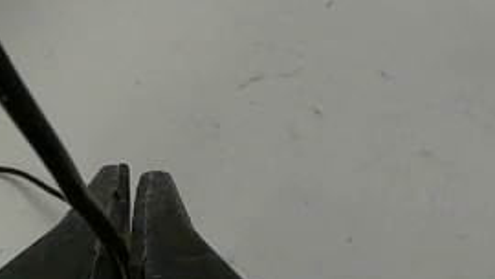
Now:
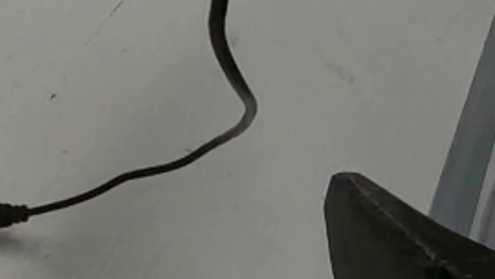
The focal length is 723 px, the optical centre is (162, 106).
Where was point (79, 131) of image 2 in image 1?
out of view
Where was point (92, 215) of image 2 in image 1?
out of view
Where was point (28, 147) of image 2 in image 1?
out of view
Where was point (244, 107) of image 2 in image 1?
out of view
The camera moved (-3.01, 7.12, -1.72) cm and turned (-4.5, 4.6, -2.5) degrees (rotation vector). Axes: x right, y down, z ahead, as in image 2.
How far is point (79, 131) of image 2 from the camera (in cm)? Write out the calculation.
Same point in image 1: out of view, so can't triangulate
Estimated depth: about 27.2 cm
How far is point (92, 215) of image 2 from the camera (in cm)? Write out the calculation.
Same point in image 1: out of view, so can't triangulate
Estimated depth: about 25.4 cm
